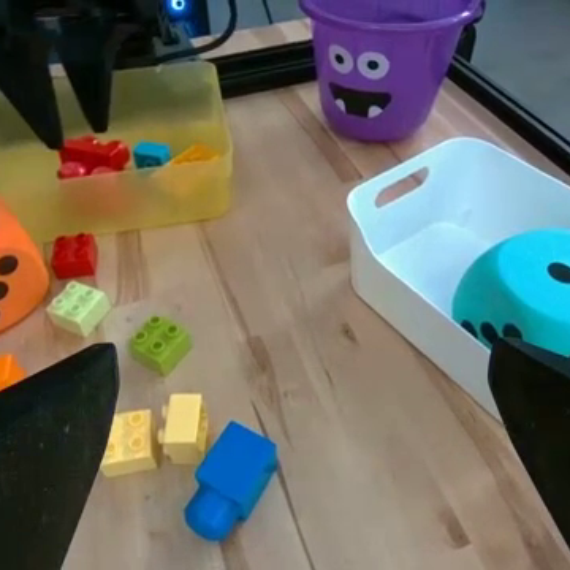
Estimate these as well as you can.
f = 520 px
how to center the jaws on the blue block seen at [236, 467]? left or right, up or down, how much
Report lengths in cm. 2.9 left, 14.0 down
What is the separation between the fingertips and the green block seen at [160, 342] in cm? 26.3
What's the horizontal offset of the teal die seen at [550, 292] from the tool tip in this view in cm? 14.7 right
Quick one: depth of the blue block seen at [236, 467] in cm? 28.4
Ignoring left-right and up-down, how far ahead of the fingers along the tool axis is the teal die seen at [550, 292] in cm? 17.2
